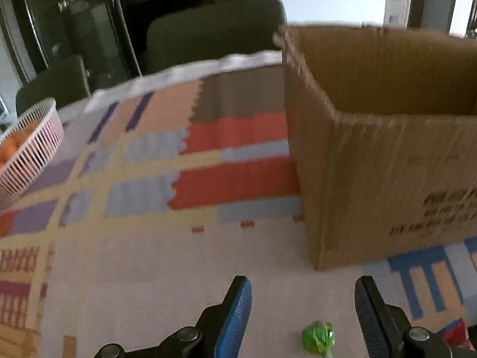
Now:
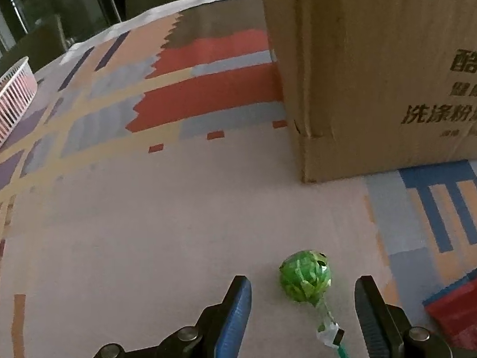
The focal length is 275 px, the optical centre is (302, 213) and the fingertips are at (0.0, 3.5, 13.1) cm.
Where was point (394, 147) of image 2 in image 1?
[383, 246]
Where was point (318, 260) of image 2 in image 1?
[327, 328]
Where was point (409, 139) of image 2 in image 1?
[395, 242]
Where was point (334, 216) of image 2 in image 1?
[339, 295]
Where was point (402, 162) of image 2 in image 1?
[390, 253]
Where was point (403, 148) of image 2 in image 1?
[390, 246]
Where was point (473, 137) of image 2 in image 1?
[446, 231]
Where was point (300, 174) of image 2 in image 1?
[314, 264]
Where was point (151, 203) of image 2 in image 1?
[198, 277]
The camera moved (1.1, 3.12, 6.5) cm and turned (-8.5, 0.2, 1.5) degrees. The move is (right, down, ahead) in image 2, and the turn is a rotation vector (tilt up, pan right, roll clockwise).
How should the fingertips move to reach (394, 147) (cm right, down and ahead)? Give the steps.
In image 1: (383, 246)
Lens distortion: too large to triangulate
Estimated depth ~ 14.5 cm
Right of the camera ~ 5.1 cm
Down from the camera ~ -3.7 cm
From the fingertips = (right, down, depth) - fingertips = (5.1, -3.7, 14.5) - (0.0, 3.5, 13.1) = (5.1, -7.2, 1.4) cm
Would closing now pinch that exact spot? no
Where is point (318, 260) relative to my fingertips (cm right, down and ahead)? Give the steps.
In image 1: (327, 328)
Lens distortion: too large to triangulate
Estimated depth ~ 12.3 cm
Right of the camera = (x - centre x) * depth / focal length = (318 - 302) * 12.3 / 275 = 0.7 cm
Down from the camera = (y - centre y) * depth / focal length = (260 - 213) * 12.3 / 275 = 2.1 cm
From the fingertips = (right, down, depth) - fingertips = (0.7, 2.1, 12.3) - (0.0, 3.5, 13.1) = (0.7, -1.4, -0.8) cm
Would closing now pinch that exact spot? maybe
